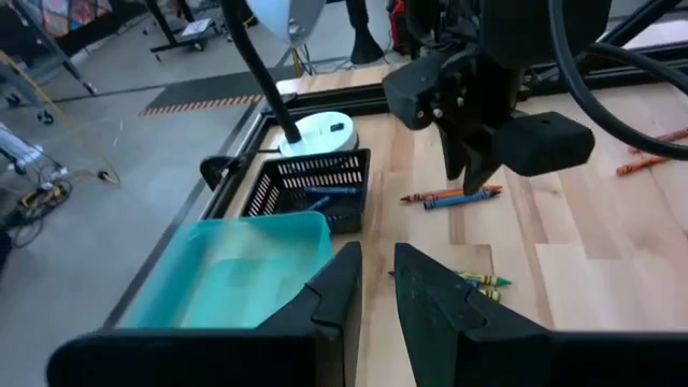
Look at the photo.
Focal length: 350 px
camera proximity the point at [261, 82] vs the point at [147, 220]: the point at [261, 82]
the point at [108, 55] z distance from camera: 454 cm
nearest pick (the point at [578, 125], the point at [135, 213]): the point at [578, 125]
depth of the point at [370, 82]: 68 cm
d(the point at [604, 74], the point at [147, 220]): 211 cm
